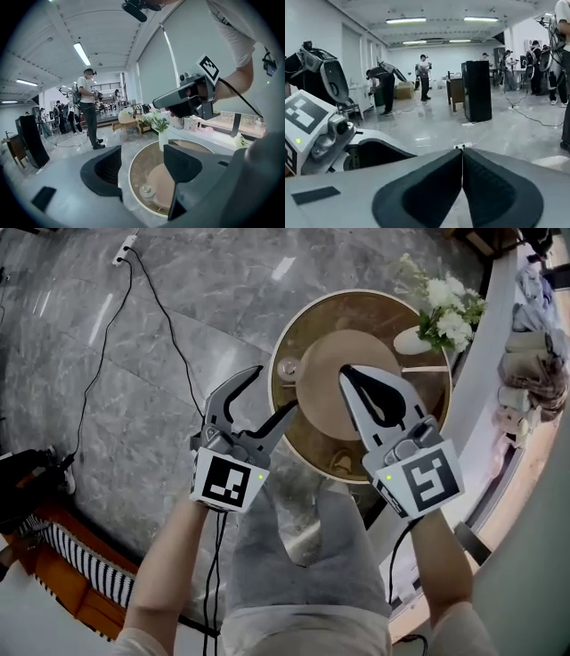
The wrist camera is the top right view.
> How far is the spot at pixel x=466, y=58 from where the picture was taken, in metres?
~4.587 metres
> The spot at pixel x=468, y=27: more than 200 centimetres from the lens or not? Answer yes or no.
yes
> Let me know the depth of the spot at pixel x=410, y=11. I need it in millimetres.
~3579 millimetres
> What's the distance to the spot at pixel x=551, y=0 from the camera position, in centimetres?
~194.7 centimetres
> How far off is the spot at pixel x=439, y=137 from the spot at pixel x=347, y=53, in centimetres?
~371.4 centimetres
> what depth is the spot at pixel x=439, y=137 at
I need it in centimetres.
~210.7 centimetres
